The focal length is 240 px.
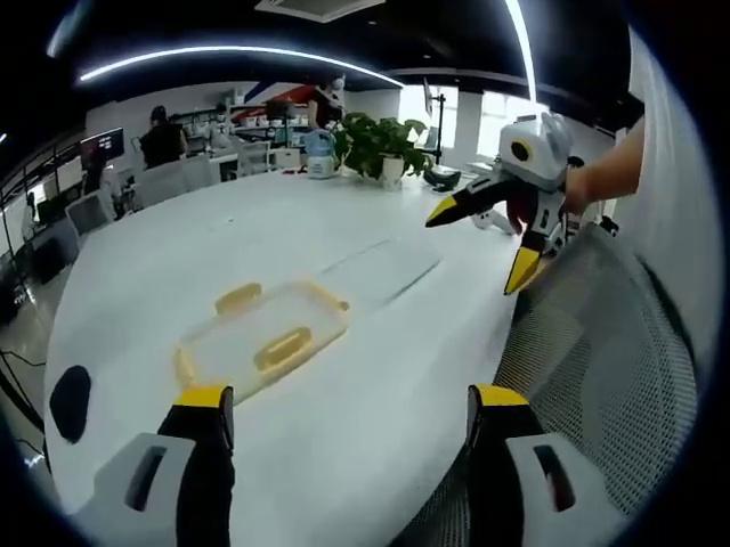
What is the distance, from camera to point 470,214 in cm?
26.5

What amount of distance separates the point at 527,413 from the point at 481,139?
600.6 centimetres

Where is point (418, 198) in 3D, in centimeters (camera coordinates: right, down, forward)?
(18.9, -25.3, 74.7)

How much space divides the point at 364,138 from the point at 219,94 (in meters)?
5.546

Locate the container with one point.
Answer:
[266, 339]

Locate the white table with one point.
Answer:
(375,388)

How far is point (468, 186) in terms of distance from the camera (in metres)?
0.261

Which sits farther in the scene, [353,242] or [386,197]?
[386,197]

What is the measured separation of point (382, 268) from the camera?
370 mm

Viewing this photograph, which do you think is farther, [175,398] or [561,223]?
[561,223]

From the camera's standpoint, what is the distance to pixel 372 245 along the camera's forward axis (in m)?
0.436

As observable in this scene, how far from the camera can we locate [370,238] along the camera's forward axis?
0.457 m

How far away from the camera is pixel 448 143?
190.82 inches

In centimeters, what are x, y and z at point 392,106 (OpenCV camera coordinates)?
(89.5, -463.0, 536.3)

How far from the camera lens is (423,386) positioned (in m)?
0.201

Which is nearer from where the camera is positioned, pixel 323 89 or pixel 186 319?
pixel 186 319

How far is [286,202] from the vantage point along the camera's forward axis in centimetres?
64.5

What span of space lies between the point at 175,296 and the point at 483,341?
41.6 cm

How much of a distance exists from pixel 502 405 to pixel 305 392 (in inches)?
6.41
